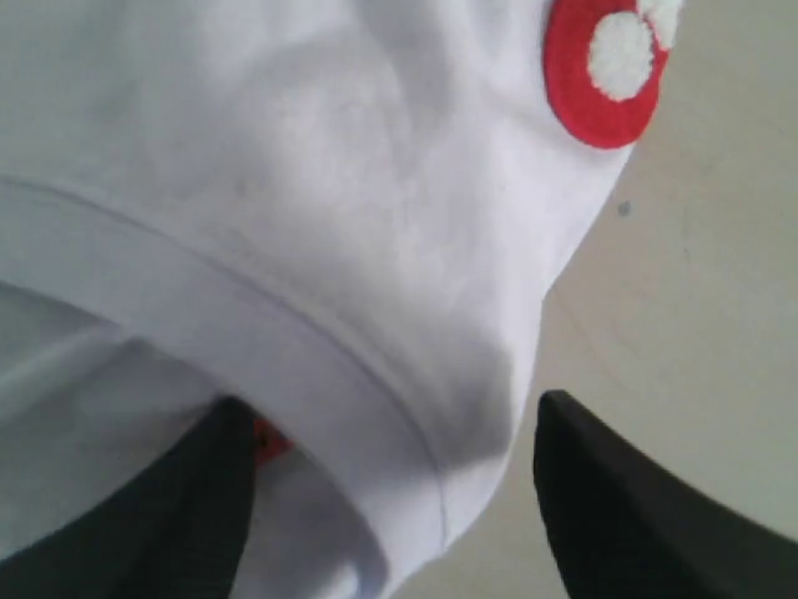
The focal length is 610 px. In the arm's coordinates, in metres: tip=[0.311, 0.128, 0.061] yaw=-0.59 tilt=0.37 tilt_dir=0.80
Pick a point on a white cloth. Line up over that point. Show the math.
White cloth: pixel (308, 209)
Going straight down, the gripper lands at: (405, 447)
Gap right in the picture ≈ -0.019 m
Gap up in the picture ≈ 0.045 m
Picture right, in the arm's axes = (cos(yaw), sin(yaw)) = (cos(-0.59), sin(-0.59)) = (0.831, -0.556)
Picture up, in the arm's axes = (-sin(yaw), cos(yaw)) = (0.556, 0.831)
Move = gap right × picture right + gap up × picture up = -0.019 × (0.831, -0.556) + 0.045 × (0.556, 0.831) = (0.009, 0.048) m
New position = tip + move = (0.311, 0.128) + (0.009, 0.048) = (0.320, 0.176) m
Length of the move = √(0.009² + 0.048²) = 0.049 m
Lined up before moving (within 0.02 m)? 0.049 ≥ 0.02, so no
